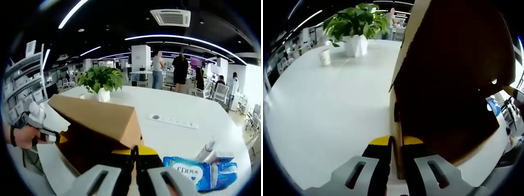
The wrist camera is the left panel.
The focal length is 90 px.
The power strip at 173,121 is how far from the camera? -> 0.44m.
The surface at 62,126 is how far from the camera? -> 0.38m.
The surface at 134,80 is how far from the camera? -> 4.25m.
